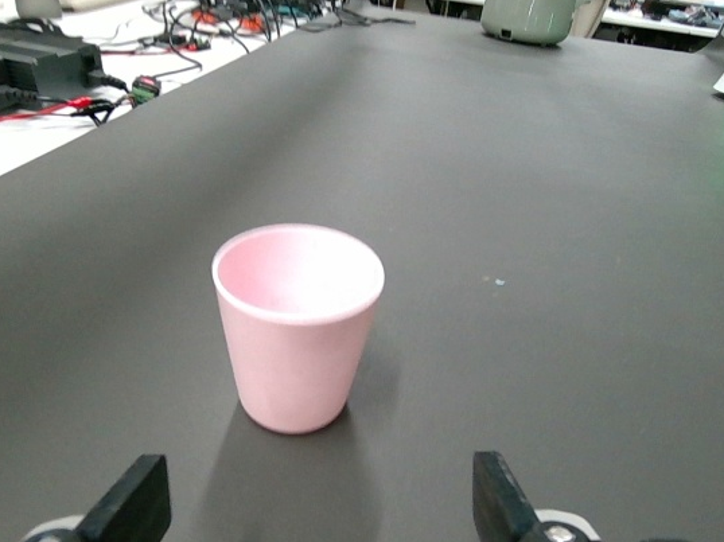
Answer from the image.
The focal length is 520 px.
| the pink cup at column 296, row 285 vert. offset from the tool axis, wrist cam | 0.056 m up |
| the pink cup sideways correction | 0.021 m left |
| remaining stroke from the fingertips to the pink cup | 0.110 m |
